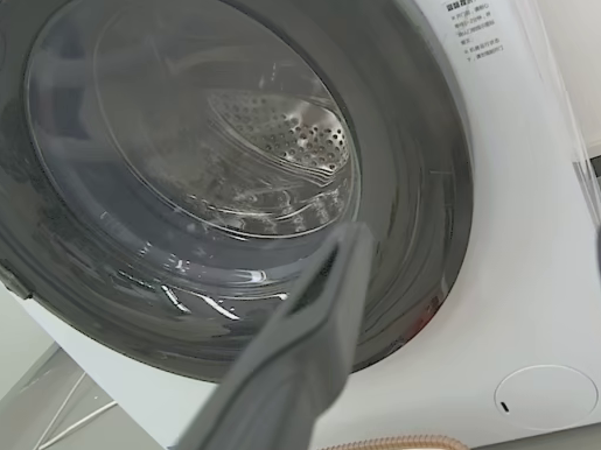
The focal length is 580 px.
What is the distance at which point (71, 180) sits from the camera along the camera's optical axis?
63.9 centimetres

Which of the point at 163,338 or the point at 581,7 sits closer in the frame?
the point at 163,338

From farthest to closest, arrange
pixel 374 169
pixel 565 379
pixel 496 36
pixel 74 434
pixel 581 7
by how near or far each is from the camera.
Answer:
1. pixel 74 434
2. pixel 581 7
3. pixel 565 379
4. pixel 374 169
5. pixel 496 36

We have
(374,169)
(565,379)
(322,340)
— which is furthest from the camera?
(565,379)

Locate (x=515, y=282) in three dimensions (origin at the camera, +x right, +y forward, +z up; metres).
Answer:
(0.197, 0.517, -0.055)

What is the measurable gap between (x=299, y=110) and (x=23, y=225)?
11.24 inches

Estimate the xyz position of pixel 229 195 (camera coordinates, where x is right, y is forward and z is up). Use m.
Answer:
(-0.067, 0.621, 0.030)

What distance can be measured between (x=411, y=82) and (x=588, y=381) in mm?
388

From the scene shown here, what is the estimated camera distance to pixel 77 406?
1.44 meters

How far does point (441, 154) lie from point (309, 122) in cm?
16.0

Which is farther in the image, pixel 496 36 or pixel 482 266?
pixel 482 266

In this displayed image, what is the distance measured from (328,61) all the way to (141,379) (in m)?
0.48

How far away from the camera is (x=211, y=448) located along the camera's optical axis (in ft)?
0.24

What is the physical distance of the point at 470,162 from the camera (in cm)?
41.8

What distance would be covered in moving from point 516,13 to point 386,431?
502mm

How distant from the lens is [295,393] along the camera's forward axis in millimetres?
82

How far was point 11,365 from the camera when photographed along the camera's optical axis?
1.51m

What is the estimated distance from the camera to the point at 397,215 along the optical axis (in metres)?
0.47

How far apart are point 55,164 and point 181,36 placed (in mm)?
198

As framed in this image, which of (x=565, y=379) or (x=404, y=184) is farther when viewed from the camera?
(x=565, y=379)

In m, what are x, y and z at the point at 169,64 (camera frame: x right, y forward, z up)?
(-0.107, 0.541, 0.138)

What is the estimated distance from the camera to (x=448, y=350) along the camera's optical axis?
0.59 metres

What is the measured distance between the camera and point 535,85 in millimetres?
410
